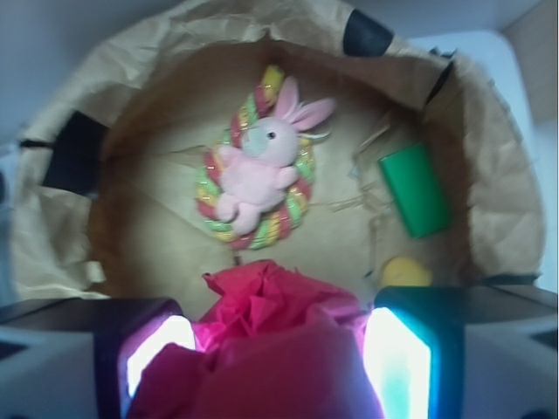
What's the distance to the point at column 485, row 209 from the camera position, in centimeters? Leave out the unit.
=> 12.2
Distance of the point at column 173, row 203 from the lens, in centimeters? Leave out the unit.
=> 22.3
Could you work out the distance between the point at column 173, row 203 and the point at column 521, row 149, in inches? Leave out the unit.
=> 8.3
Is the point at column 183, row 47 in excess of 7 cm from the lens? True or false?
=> True.
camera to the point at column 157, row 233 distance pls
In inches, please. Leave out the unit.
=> 8.8
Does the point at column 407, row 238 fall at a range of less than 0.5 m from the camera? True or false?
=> True.
